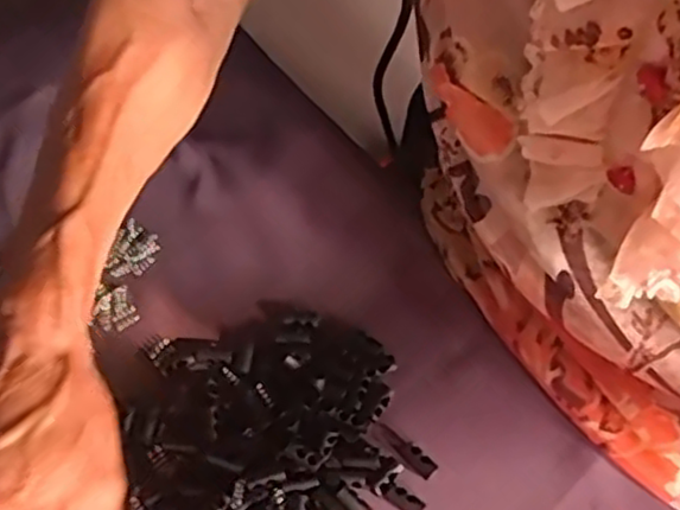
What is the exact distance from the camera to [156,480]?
1.218 ft

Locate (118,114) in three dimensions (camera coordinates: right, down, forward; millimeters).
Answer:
(-95, -60, 330)

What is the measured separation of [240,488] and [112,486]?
104mm

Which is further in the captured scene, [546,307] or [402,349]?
[402,349]

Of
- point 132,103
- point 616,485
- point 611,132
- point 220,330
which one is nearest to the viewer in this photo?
point 611,132

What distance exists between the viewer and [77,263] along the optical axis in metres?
0.296

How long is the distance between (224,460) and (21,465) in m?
0.127

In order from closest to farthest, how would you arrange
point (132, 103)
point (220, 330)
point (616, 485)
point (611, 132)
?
point (611, 132)
point (132, 103)
point (616, 485)
point (220, 330)

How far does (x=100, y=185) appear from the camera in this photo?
315 mm

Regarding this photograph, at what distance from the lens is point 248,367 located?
397 mm

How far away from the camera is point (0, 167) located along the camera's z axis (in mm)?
457

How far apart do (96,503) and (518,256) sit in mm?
203

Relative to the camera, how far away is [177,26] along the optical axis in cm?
35.3

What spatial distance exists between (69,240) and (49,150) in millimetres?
54

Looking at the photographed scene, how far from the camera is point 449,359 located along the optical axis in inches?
15.79

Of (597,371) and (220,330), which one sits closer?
(597,371)

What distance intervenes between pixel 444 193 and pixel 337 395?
0.123 meters

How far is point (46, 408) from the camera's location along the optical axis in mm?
264

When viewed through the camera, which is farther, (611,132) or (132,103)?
(132,103)

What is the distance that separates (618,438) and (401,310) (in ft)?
0.388

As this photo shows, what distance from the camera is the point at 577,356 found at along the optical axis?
372 millimetres

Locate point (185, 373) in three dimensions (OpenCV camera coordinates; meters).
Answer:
(-0.078, 0.059, 0.396)

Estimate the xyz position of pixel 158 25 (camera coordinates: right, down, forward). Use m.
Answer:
(-0.082, -0.103, 0.348)
